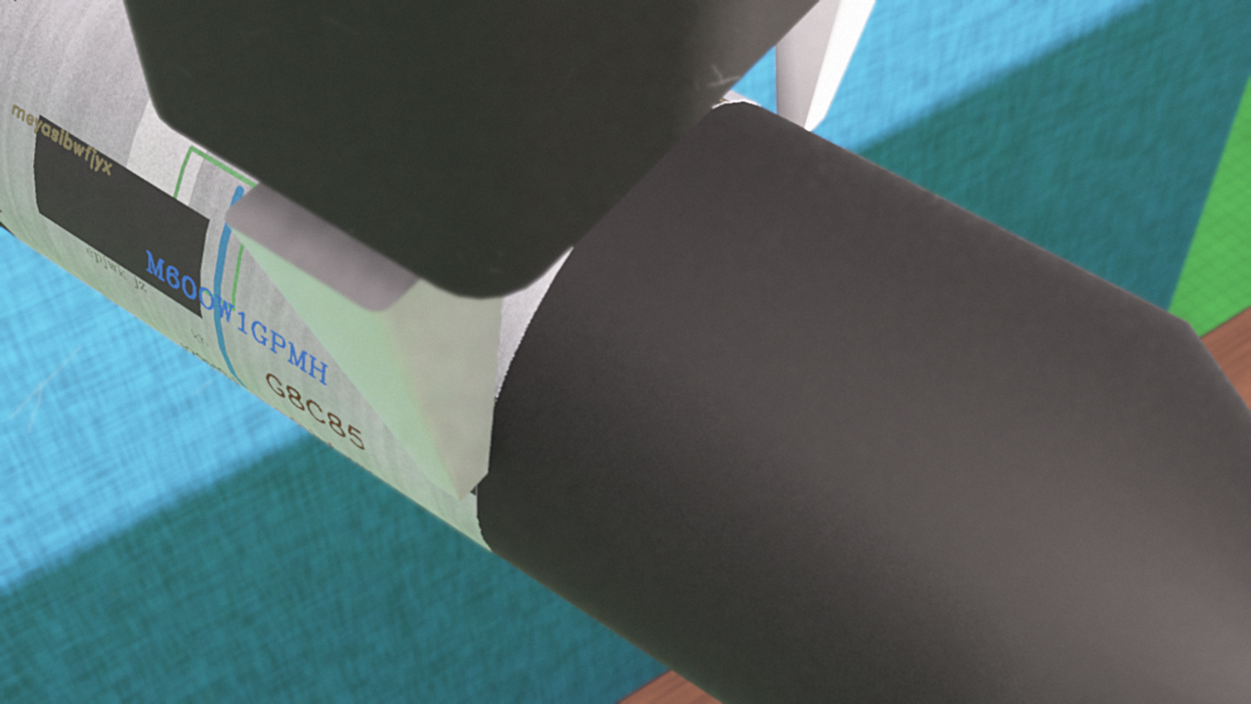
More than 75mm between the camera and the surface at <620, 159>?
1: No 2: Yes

2

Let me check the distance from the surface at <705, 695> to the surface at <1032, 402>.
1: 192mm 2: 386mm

2

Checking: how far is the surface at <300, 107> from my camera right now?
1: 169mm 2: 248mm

1

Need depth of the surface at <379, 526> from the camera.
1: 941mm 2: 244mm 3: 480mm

1

